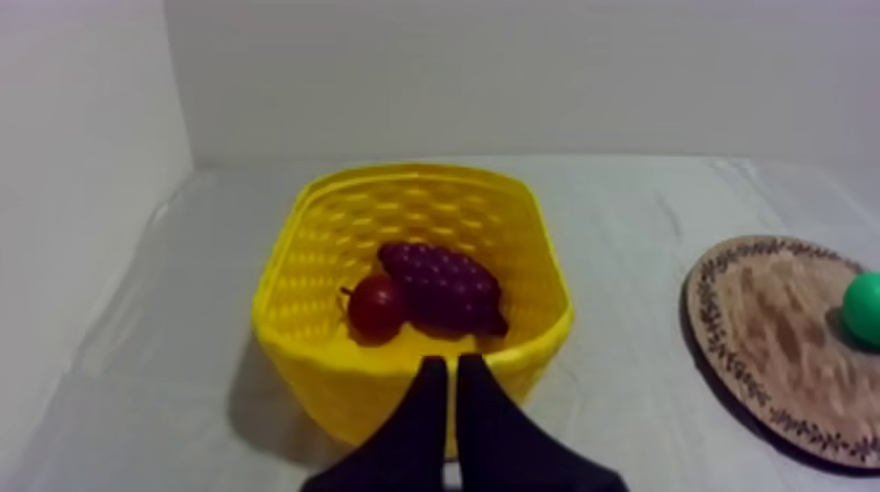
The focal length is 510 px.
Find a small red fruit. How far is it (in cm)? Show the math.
Position in the image: (375, 304)
Edges: (365, 279), (386, 342)
Apparent size = √((386 - 365)² + (342 - 279)²) = 66 px
Physical size ≈ 5.3 cm
Depth = focal length × physical size / apparent size = 510 × 5.3 / 66 = 41.0 cm
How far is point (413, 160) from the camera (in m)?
0.727
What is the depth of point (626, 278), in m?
0.473
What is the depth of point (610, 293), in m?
0.457
